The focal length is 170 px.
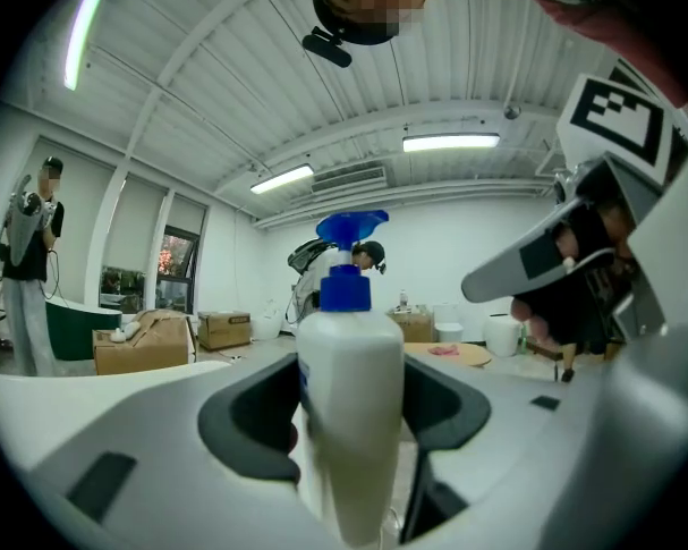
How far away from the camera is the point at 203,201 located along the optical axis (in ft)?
8.45

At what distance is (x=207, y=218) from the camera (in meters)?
2.69

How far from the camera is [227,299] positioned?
9.910 ft

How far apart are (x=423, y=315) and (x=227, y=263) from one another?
3568 millimetres

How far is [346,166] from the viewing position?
215.7 cm

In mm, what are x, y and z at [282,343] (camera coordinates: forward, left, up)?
(2875, 1101, -1224)

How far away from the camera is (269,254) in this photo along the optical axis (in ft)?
12.80

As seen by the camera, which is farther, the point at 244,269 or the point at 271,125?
the point at 244,269

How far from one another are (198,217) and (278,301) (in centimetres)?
237.6

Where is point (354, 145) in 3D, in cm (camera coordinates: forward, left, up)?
(200.3, -13.0, 177.8)

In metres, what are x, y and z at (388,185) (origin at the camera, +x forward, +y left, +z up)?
(2.864, -0.808, 1.655)

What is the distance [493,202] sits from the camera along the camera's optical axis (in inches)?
88.54

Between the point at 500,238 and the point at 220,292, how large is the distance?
510.6 cm

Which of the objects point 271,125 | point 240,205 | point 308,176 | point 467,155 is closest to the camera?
point 271,125

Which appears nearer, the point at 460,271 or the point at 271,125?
the point at 271,125

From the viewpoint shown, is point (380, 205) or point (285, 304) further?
point (285, 304)

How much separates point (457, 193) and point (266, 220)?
375.4cm

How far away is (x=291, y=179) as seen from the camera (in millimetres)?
2276

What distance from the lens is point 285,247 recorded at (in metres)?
3.74

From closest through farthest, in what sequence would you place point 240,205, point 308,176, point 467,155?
point 467,155 < point 308,176 < point 240,205

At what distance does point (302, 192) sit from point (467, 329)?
3802mm

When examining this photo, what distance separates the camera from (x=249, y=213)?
133.28 inches

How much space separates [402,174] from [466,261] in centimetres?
179.4
